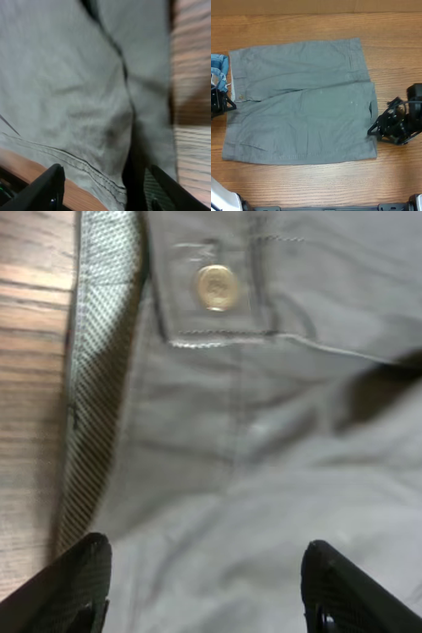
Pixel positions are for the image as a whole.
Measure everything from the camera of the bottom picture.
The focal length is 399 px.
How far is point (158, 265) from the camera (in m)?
0.14
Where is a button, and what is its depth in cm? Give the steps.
Pixel: (213, 288)
Endpoints: (217, 265), (217, 310)
Size in pixels = 310 − 265 = 45 px
Actual size ≈ 1.6 cm
Distance from the camera = focal length × actual size ÷ size in pixels = 399 × 1.6 ÷ 45 = 14.2 cm
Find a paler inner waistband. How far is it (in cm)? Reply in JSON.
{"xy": [102, 376], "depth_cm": 14.3}
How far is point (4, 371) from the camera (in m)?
0.13
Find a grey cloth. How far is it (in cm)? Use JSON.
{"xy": [330, 462], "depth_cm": 19.9}
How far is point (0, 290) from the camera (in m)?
0.12
